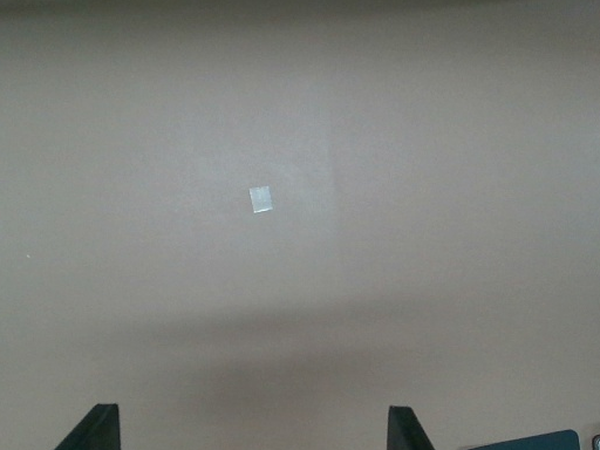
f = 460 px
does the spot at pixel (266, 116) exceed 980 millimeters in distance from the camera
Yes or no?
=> No
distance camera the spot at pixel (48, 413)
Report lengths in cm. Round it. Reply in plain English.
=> In this image, the depth of the spot at pixel (48, 413) is roughly 54 centimeters.
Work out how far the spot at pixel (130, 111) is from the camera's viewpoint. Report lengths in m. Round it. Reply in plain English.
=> Looking through the camera, the spot at pixel (130, 111) is about 0.55 meters away.
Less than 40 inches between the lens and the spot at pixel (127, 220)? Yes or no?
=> Yes
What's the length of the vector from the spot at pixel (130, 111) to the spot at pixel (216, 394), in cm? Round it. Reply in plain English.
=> A string stretched from the spot at pixel (130, 111) to the spot at pixel (216, 394) would measure 36 centimeters.
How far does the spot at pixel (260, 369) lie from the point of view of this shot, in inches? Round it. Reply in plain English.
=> The spot at pixel (260, 369) appears at a camera distance of 22 inches.
